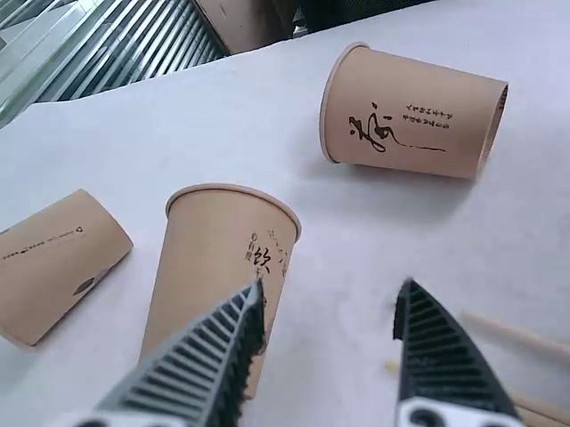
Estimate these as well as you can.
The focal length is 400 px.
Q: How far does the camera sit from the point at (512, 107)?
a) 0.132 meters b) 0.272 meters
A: b
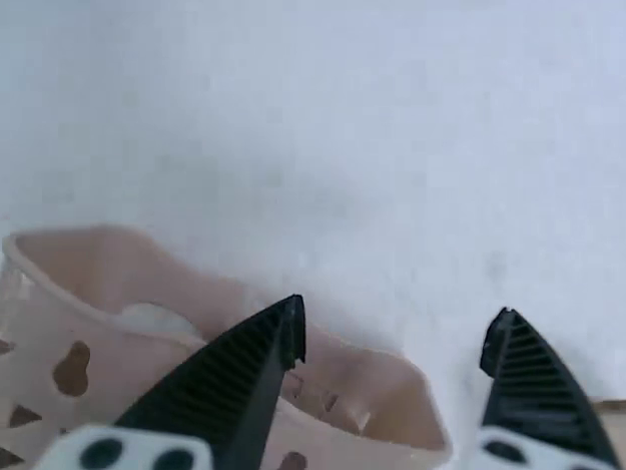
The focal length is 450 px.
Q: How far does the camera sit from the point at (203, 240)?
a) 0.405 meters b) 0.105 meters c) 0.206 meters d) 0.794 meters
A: c
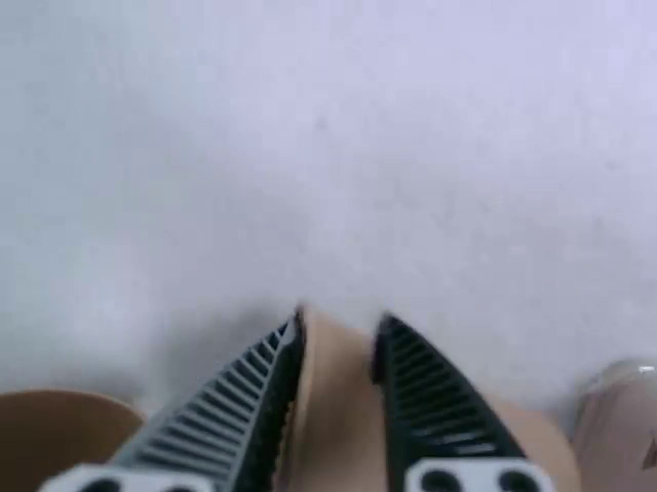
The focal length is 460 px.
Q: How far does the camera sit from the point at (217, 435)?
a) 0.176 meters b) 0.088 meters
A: b
